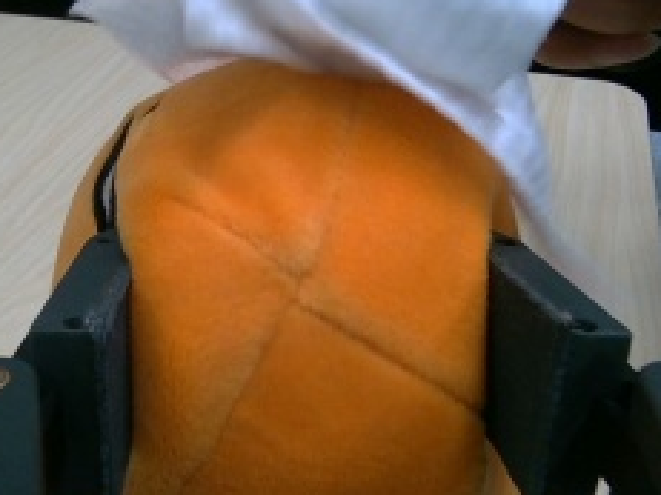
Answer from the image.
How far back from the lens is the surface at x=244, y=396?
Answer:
about 8.1 cm
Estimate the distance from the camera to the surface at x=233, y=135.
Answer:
about 8.8 cm
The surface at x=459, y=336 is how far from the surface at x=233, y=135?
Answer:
about 4.2 cm
